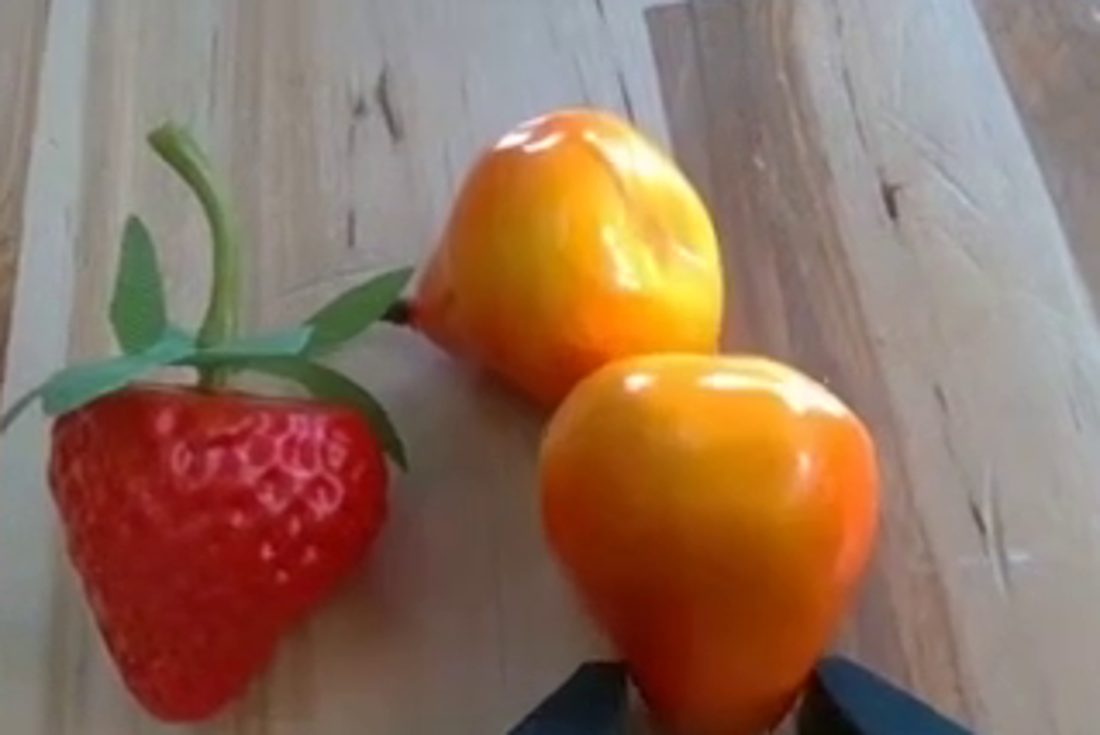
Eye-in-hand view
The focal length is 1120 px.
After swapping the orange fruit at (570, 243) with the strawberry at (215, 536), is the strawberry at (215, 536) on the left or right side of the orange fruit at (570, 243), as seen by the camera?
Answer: right
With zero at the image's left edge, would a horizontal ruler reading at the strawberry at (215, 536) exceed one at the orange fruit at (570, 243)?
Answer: no
